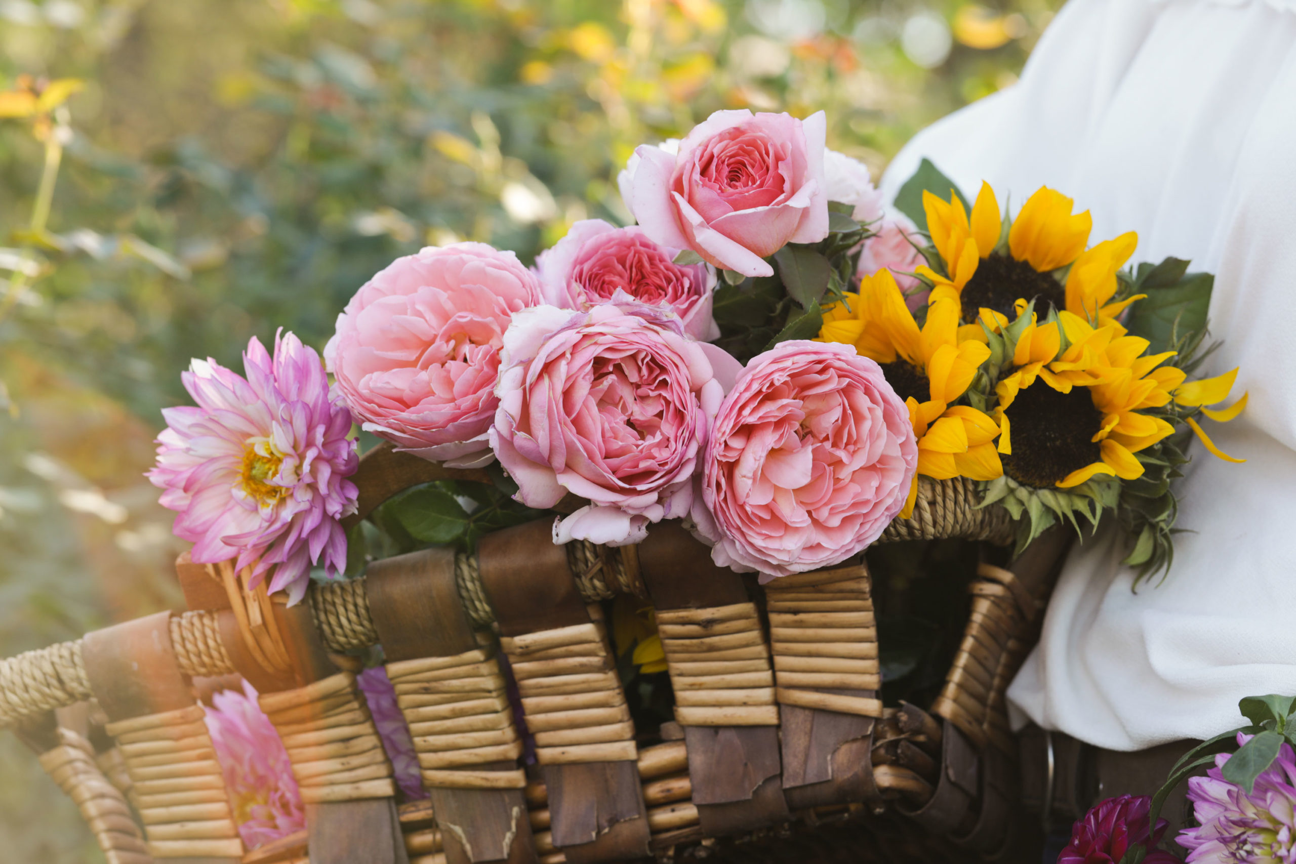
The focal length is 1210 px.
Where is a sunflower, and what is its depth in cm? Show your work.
Location: (1090, 402)
Opposite edges: (997, 417), (1230, 383)
Apparent size = √((1230 − 997)² + (417 − 383)²) = 235 px
Physical size ≈ 10.9 cm
Depth = focal length × physical size / apparent size = 1210 × 10.9 / 235 = 56.1 cm
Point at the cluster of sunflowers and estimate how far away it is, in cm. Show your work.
Location: (1037, 371)
Opposite edges: (924, 254), (1173, 503)
Apparent size = √((1173 − 924)² + (503 − 254)²) = 352 px
Physical size ≈ 16.4 cm
Depth = focal length × physical size / apparent size = 1210 × 16.4 / 352 = 56.4 cm
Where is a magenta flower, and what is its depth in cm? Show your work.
Location: (259, 465)
Opposite edges: (249, 343), (290, 603)
Apparent size = √((290 − 249)² + (603 − 343)²) = 263 px
Physical size ≈ 12.0 cm
Depth = focal length × physical size / apparent size = 1210 × 12.0 / 263 = 55.2 cm
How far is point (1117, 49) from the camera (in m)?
0.729
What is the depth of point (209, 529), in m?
0.548
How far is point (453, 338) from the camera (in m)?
0.544
